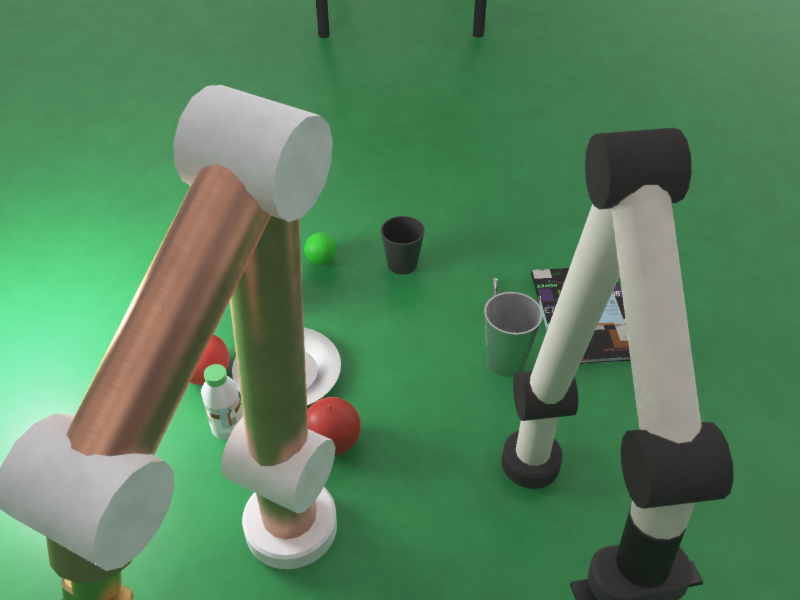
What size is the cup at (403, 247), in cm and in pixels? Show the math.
Physical size ≈ 10.1 cm
Edges: (403, 216), (403, 274)
Size in the image = 274 - 216 = 58 px
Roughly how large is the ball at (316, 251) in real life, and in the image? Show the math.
Physical size ≈ 5.4 cm
Edges: (309, 259), (331, 237)
Size in the image = √((331 - 309)² + (259 - 237)²) = 31 px
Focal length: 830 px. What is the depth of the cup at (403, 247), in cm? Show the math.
Distance = focal length × physical size / size in the image = 830 × 10.1 / 58 = 144.5 cm
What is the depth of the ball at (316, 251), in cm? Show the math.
Distance = focal length × physical size / size in the image = 830 × 5.4 / 31 = 144.6 cm
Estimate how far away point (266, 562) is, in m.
1.075
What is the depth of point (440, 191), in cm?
162.6
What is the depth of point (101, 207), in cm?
159.0
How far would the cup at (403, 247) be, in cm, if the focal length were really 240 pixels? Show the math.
Distance = focal length × physical size / size in the image = 240 × 10.1 / 58 = 41.8 cm
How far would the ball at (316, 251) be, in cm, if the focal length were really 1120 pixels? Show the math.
Distance = focal length × physical size / size in the image = 1120 × 5.4 / 31 = 195.1 cm
